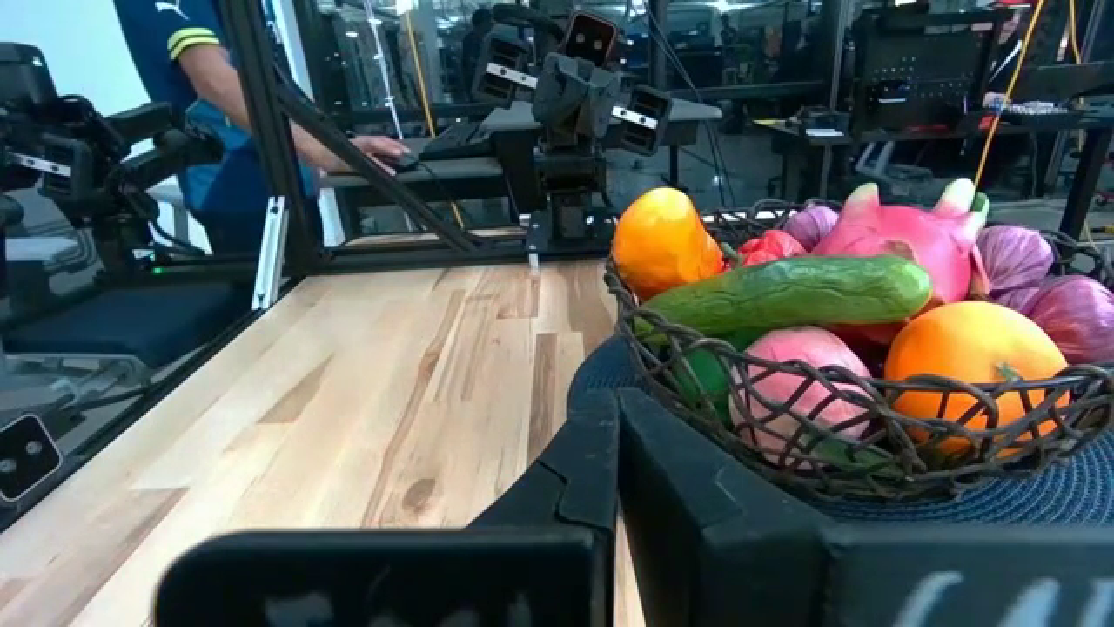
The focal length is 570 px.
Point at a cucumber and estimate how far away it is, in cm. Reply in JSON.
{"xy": [798, 289], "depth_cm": 29.5}
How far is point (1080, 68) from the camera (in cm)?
236.1
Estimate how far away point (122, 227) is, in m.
0.736
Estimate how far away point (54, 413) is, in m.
0.460
